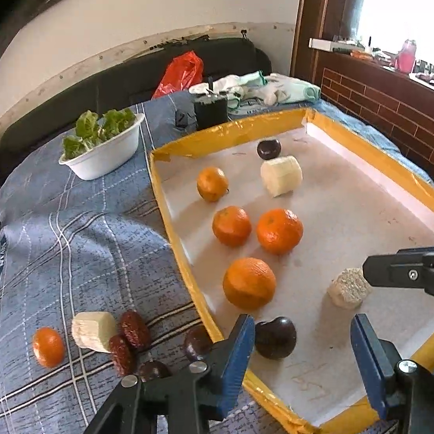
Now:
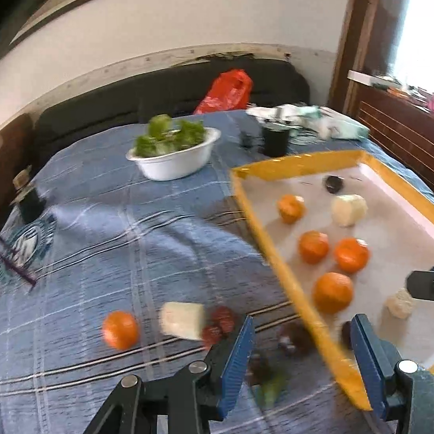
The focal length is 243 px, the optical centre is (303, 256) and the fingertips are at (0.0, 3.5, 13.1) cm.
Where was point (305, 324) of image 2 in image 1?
[206, 328]
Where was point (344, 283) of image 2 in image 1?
[258, 271]
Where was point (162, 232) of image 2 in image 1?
[84, 235]
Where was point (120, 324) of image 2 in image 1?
[44, 342]
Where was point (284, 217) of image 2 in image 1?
[203, 196]
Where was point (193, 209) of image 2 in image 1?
[119, 204]
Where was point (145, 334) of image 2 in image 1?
[70, 349]
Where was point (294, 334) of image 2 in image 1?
[203, 341]
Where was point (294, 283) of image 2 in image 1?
[192, 277]
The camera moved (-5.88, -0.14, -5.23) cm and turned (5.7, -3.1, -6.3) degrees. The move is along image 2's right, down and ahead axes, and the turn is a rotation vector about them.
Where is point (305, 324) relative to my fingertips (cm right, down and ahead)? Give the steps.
In image 1: (206, 328)
Lens distortion: significant, but it mostly cancels in the depth
Without the rotation = (206, 328) rotated by (-5.7, 3.1, 6.3) degrees = (209, 343)
Disparity in x = 209 − 305 = -96 px
Pixels from centre = 209 − 303 = -94 px
Depth = (focal length × move right − pixels from centre × move ahead) ÷ disparity = (243 × (-5.88) − (-94) × (-5.23)) ÷ (-96) = (-1428.84 − 491.62) ÷ (-96) = -1920.46 ÷ (-96) = 20.0 cm
Right of the camera ≈ 0.2 cm
Down from the camera ≈ 5.8 cm
From the fingertips = (right, down, depth) − fingertips = (0.2, 5.8, 20.0) − (0.0, 3.5, 13.1) = (0.2, 2.3, 6.9) cm
Between the fingers? no
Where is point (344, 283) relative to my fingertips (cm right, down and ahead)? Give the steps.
In image 1: (258, 271)
Lens distortion: small
Without the rotation = (258, 271) rotated by (-5.7, 3.1, 6.3) degrees = (268, 291)
Disparity in x = 268 − 344 = -76 px
Pixels from centre = 268 − 303 = -35 px
Depth = (focal length × move right − pixels from centre × move ahead) ÷ disparity = (243 × (-5.88) − (-35) × (-5.23)) ÷ (-76) = (-1428.84 − 183.05) ÷ (-76) = -1611.89 ÷ (-76) = 21.2 cm
Right of the camera = (x − centre x) × depth ÷ focal length = (344 − 303) × 21.2 ÷ 243 = 3.6 cm
Down from the camera = (y − centre y) × depth ÷ focal length = (283 − 256) × 21.2 ÷ 243 = 2.4 cm
From the fingertips = (right, down, depth) − fingertips = (3.6, 2.4, 21.2) − (0.0, 3.5, 13.1) = (3.6, -1.1, 8.1) cm
Between the fingers? no
